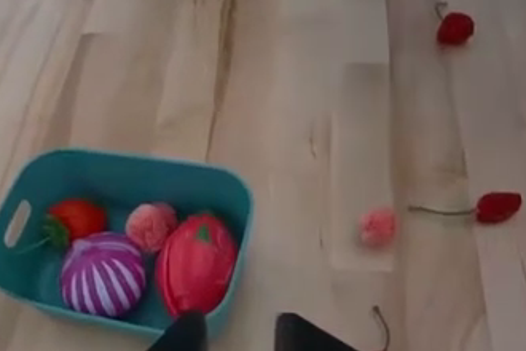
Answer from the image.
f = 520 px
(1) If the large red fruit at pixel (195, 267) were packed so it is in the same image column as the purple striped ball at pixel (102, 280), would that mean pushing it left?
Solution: yes
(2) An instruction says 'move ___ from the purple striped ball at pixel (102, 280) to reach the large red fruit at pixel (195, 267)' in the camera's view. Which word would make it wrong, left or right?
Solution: left
